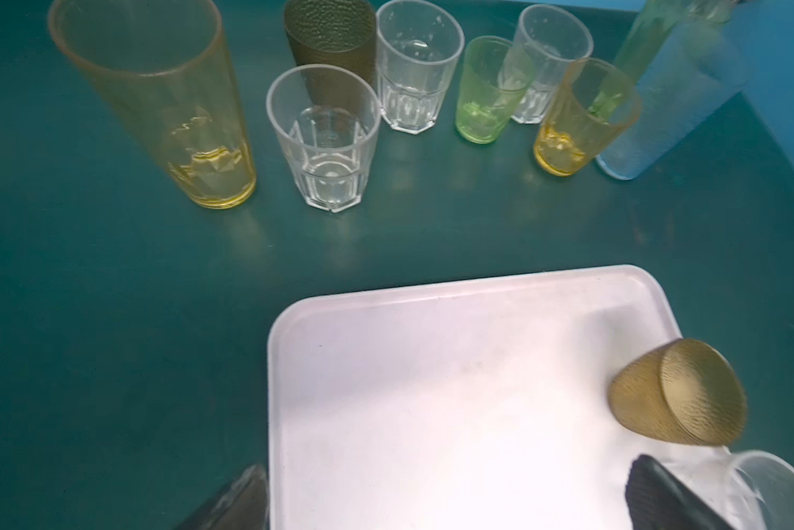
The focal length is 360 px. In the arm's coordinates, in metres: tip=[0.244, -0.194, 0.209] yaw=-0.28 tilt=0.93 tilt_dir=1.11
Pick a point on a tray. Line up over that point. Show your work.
Tray: pixel (448, 440)
Going straight down, the gripper lands at: (381, 463)
Error right in the picture ≈ 0.051 m
Error up in the picture ≈ 0.014 m
Picture right, in the arm's axes = (cos(yaw), sin(yaw)) = (cos(-0.28), sin(-0.28)) = (0.961, -0.276)
Picture up, in the arm's axes = (-sin(yaw), cos(yaw)) = (0.276, 0.961)
Move = error right × picture right + error up × picture up = 0.051 × (0.961, -0.276) + 0.014 × (0.276, 0.961) = (0.053, -0.001) m
Goal = tip + move = (0.244, -0.194) + (0.053, -0.001) = (0.297, -0.195) m
Length of the move = √(0.053² + (-0.001)²) = 0.053 m
Already lined up (within 0.02 m)? 0.053 ≥ 0.02, so no
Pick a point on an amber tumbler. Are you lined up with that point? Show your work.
Amber tumbler: pixel (327, 15)
Going straight down, the gripper lands at: (381, 463)
Error right in the picture ≈ -0.078 m
Error up in the picture ≈ 0.337 m
Picture right, in the arm's axes = (cos(yaw), sin(yaw)) = (cos(-0.28), sin(-0.28)) = (0.961, -0.276)
Picture up, in the arm's axes = (-sin(yaw), cos(yaw)) = (0.276, 0.961)
Move = error right × picture right + error up × picture up = -0.078 × (0.961, -0.276) + 0.337 × (0.276, 0.961) = (0.018, 0.345) m
Goal = tip + move = (0.244, -0.194) + (0.018, 0.345) = (0.262, 0.151) m
Length of the move = √(0.018² + 0.345²) = 0.345 m
Lined up (within 0.02 m)? 0.345 ≥ 0.02, so no
